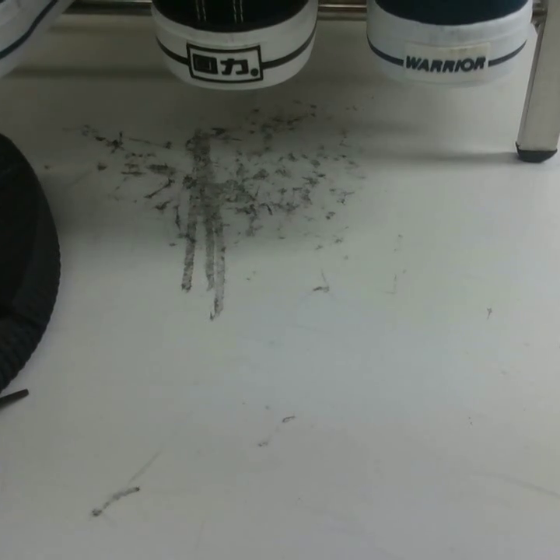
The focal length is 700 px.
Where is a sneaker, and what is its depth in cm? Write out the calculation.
Location: (237, 43)
Opposite edges: (159, 44), (313, 44)
Span in the image = 313 - 159 = 154 px
True span ≈ 6.6 cm
Distance = focal length × true span / span in the image = 700 × 6.6 / 154 = 30.0 cm
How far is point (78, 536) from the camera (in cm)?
23.4
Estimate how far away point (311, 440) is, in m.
0.262
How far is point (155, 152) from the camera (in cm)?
39.9
